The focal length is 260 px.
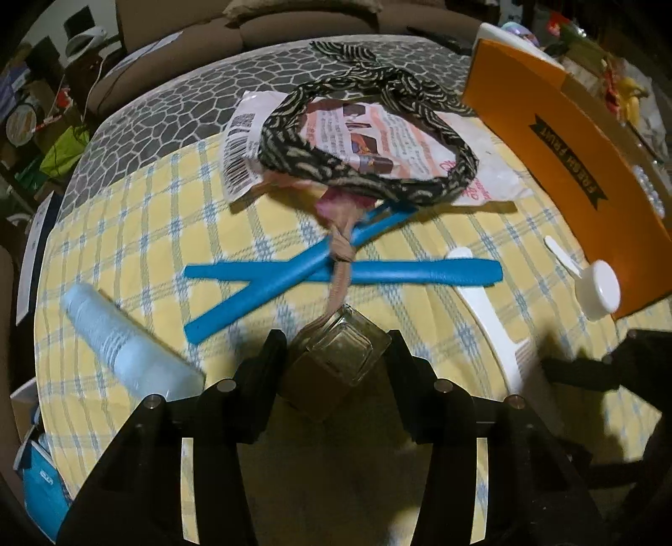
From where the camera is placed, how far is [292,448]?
10.7 centimetres

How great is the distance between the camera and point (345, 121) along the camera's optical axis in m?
0.19

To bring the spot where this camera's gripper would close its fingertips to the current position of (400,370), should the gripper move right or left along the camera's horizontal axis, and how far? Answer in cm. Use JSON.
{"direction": "right", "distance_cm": 2.6}

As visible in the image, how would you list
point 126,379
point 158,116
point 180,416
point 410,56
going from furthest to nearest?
point 410,56 → point 158,116 → point 126,379 → point 180,416

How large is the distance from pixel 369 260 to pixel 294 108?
11.7 centimetres

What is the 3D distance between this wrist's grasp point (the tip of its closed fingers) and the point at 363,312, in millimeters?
21

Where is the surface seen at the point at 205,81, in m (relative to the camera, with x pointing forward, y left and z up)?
(0.270, 0.188, 0.279)

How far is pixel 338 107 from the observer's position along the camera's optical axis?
0.20m

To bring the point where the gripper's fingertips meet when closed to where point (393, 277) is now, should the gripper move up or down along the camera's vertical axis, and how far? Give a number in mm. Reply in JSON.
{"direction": "up", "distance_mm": 32}

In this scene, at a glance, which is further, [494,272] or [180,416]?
[494,272]

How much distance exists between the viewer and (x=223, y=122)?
215 millimetres

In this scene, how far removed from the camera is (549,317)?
132mm

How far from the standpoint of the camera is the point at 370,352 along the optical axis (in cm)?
10.6

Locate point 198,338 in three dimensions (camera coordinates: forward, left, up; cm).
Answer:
(12.7, 7.4, -3.7)

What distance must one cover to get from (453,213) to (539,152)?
0.13 m

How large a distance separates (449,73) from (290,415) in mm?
459

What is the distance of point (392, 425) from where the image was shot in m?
0.11

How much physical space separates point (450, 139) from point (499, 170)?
1.94 inches

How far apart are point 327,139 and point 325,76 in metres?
0.18

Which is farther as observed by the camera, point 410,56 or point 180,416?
point 410,56

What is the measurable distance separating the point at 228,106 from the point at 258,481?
32.9 cm

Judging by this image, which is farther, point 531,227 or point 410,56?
point 410,56

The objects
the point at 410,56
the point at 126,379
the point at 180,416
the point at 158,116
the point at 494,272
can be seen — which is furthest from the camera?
the point at 410,56

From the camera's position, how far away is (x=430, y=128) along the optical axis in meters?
0.19

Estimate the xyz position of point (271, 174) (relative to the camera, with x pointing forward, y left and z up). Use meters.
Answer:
(0.151, 0.039, 0.061)

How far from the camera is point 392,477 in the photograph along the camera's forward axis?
0.325 ft

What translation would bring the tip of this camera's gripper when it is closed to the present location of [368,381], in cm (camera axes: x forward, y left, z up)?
(-1.0, -1.7, -2.0)
